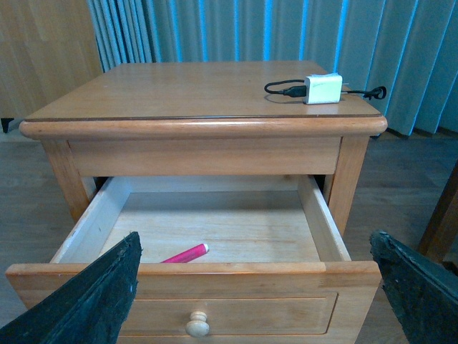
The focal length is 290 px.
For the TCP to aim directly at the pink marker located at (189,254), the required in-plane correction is 6.7 centimetres left and 24.2 centimetres down.
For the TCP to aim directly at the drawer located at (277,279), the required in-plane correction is 3.9 centimetres right and 15.9 centimetres down.
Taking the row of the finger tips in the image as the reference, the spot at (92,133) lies above it.
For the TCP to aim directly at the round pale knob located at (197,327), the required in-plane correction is 4.1 centimetres left and 21.2 centimetres down.
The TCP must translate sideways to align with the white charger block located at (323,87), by 12.4 centimetres right.
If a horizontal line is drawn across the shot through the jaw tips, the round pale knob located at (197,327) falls below it.
